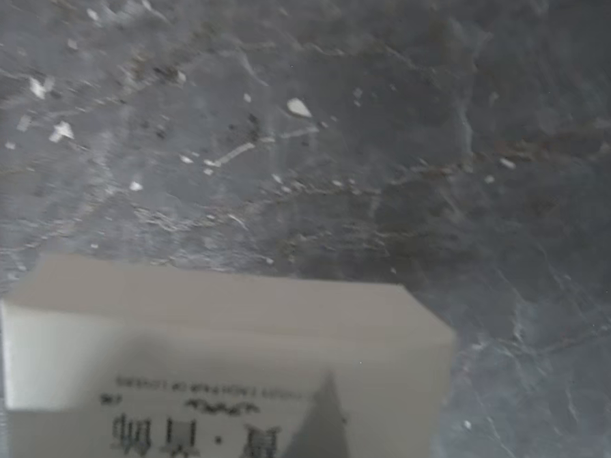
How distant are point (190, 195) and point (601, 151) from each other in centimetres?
14.5

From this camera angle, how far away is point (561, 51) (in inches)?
6.87

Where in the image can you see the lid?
[214, 348]

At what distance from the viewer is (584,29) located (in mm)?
174

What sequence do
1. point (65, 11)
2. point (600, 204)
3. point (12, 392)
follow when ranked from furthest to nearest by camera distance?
point (65, 11) > point (600, 204) > point (12, 392)

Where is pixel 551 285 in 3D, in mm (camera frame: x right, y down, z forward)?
(81, 18, 177)

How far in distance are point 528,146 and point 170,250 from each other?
0.455 feet

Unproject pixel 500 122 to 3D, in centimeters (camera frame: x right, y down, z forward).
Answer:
(6.5, -3.4, 17.7)

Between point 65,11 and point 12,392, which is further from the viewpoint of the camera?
point 65,11

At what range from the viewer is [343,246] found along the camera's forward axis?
0.606 feet

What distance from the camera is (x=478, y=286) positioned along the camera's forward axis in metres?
0.18

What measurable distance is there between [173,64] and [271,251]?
0.09 meters

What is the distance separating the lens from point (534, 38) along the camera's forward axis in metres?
0.17

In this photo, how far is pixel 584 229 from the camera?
0.17 m

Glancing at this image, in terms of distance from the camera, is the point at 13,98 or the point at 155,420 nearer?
the point at 155,420

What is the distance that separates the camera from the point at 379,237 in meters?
0.18

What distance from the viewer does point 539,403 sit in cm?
17.9

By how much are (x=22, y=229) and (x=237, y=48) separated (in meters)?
0.13
